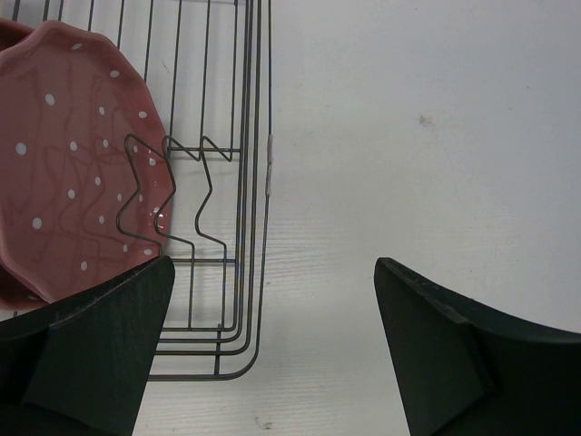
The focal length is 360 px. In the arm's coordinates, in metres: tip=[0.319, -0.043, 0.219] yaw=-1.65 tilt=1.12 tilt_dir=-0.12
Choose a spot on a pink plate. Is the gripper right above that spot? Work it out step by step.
Pink plate: pixel (73, 97)
Spot straight below the gripper: (260, 290)
Gap right in the image ≈ -0.134 m
Gap up in the image ≈ 0.121 m
Image right, in the arm's axes = (cos(yaw), sin(yaw)) = (cos(-1.65), sin(-1.65)) = (-0.079, -0.997)
Image up, in the arm's axes = (-sin(yaw), cos(yaw)) = (0.997, -0.079)
Move = gap right × image right + gap up × image up = -0.134 × (-0.079, -0.997) + 0.121 × (0.997, -0.079) = (0.131, 0.124) m
New position = tip + move = (0.319, -0.043) + (0.131, 0.124) = (0.450, 0.081) m
Distance to move = √(0.131² + 0.124²) = 0.180 m
Lined up (within 0.02 m)? 0.180 ≥ 0.02, so no
